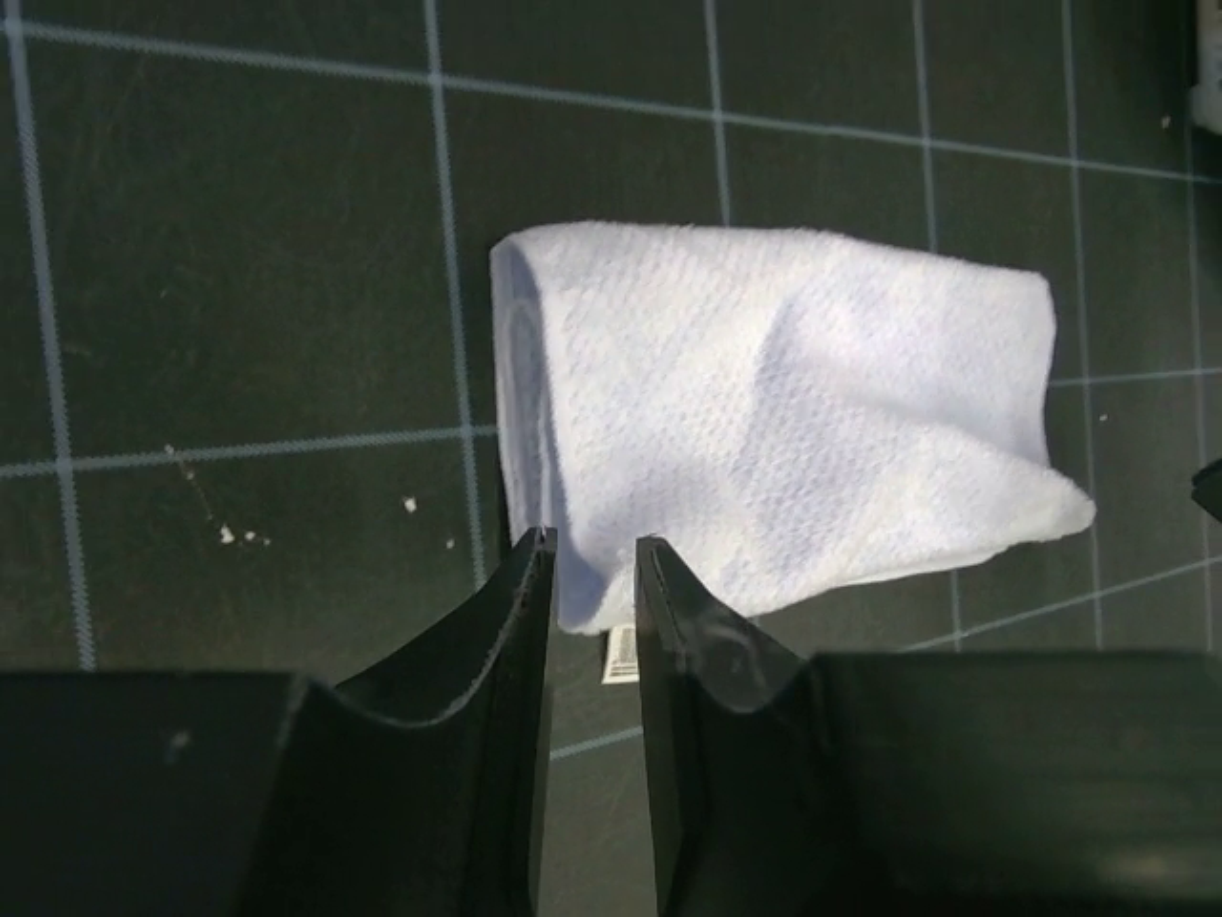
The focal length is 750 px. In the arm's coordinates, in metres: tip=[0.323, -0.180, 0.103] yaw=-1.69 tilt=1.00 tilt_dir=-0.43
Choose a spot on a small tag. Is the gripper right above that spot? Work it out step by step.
Small tag: at (621, 669)
Where the gripper would land: (467, 534)
Error right in the picture ≈ 0.055 m
Error up in the picture ≈ -0.047 m
Picture right, in the arm's axes = (cos(yaw), sin(yaw)) = (cos(-1.69), sin(-1.69)) = (-0.119, -0.993)
Picture up, in the arm's axes = (-sin(yaw), cos(yaw)) = (0.993, -0.119)
Move = error right × picture right + error up × picture up = 0.055 × (-0.119, -0.993) + (-0.047) × (0.993, -0.119) = (-0.053, -0.049) m
Goal = tip + move = (0.323, -0.180) + (-0.053, -0.049) = (0.270, -0.229) m
Distance to move = √((-0.053)² + (-0.049)²) = 0.072 m
Lined up (within 0.02 m)? 0.072 ≥ 0.02, so no
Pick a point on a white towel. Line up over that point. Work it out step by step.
White towel: at (804, 405)
Where the gripper would land: (467, 534)
Error right in the picture ≈ 0.107 m
Error up in the picture ≈ 0.042 m
Picture right, in the arm's axes = (cos(yaw), sin(yaw)) = (cos(-1.69), sin(-1.69)) = (-0.119, -0.993)
Picture up, in the arm's axes = (-sin(yaw), cos(yaw)) = (0.993, -0.119)
Move = error right × picture right + error up × picture up = 0.107 × (-0.119, -0.993) + 0.042 × (0.993, -0.119) = (0.029, -0.111) m
Goal = tip + move = (0.323, -0.180) + (0.029, -0.111) = (0.352, -0.291) m
Distance to move = √(0.029² + (-0.111)²) = 0.115 m
Lined up to begin with (within 0.02 m)? 0.115 ≥ 0.02, so no
